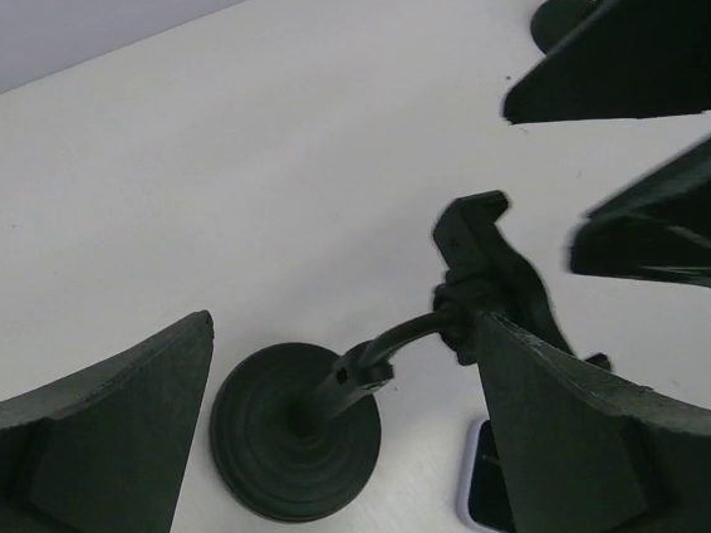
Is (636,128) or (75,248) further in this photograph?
(636,128)

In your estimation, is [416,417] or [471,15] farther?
[471,15]

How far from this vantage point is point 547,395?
0.097 metres

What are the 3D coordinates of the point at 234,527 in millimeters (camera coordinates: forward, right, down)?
(304, -76, 162)

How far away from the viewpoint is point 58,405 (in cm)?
7.8

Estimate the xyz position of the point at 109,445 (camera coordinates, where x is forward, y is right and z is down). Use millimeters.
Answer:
(85, -43, 31)

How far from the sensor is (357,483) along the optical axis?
0.314 meters

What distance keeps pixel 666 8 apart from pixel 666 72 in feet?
0.071

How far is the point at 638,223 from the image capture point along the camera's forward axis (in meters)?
0.107

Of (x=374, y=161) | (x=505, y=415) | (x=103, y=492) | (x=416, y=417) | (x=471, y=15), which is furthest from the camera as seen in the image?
(x=471, y=15)

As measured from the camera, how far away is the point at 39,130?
0.408m

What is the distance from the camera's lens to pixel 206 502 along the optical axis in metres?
0.308

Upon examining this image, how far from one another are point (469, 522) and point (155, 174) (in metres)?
0.352

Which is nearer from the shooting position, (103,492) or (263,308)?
(103,492)

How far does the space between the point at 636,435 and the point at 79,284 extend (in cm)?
37.6

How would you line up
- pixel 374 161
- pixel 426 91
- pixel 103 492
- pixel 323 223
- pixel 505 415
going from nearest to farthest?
pixel 103 492, pixel 505 415, pixel 323 223, pixel 374 161, pixel 426 91

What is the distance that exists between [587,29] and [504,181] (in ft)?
0.940

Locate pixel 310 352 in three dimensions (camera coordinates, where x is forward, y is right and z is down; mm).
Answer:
(347, -31, 60)

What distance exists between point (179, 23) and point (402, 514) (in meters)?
0.479

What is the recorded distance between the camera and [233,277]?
37.6 centimetres

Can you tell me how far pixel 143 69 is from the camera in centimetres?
45.1

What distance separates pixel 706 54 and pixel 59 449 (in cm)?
21.8

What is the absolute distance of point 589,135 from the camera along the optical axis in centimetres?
49.3
